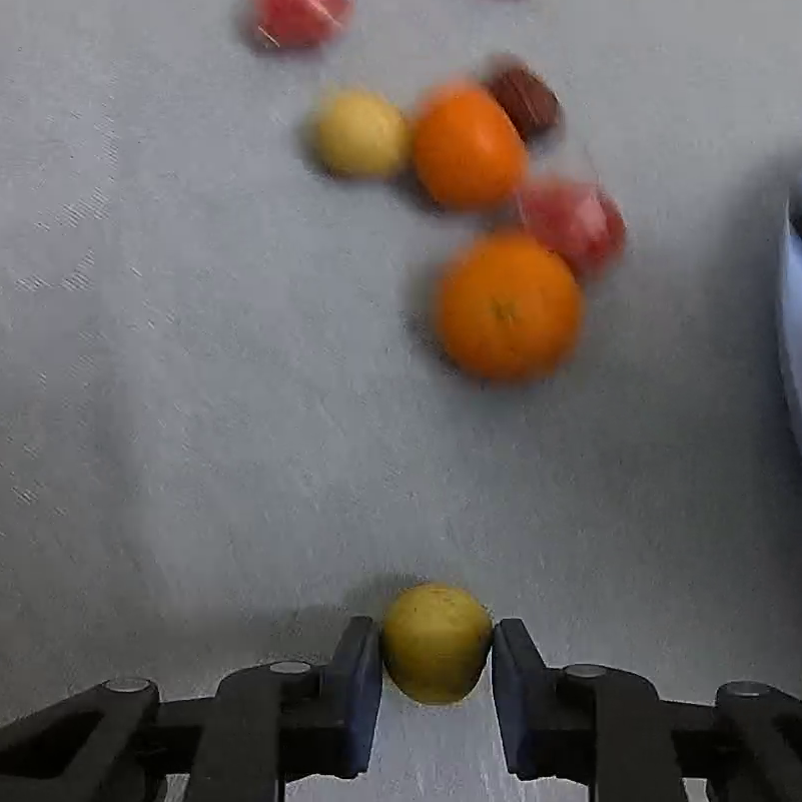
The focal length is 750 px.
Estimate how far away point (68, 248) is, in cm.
19.3
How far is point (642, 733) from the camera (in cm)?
8.4
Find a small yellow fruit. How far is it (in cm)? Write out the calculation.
Position in the image: (438, 629)
Edge pixels: (419, 701), (448, 586)
Span in the image = √((448 − 419)² + (701 − 586)²) = 119 px
Physical span ≈ 2.3 cm
Depth = focal length × physical span / span in the image = 750 × 2.3 / 119 = 14.5 cm
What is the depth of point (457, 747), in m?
0.180
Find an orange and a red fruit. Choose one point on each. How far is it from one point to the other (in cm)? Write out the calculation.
Orange: at (510, 303), depth ≈ 18.0 cm
Red fruit: at (565, 213), depth ≈ 19.4 cm
Offset in the image plane ≈ 3.3 cm
Depth offset = 19.4 − 18.0 = 1.4 cm
Total distance = √(offset in the image plane² + depth offset²) = √(3.3² + 1.4²) = 3.6 cm
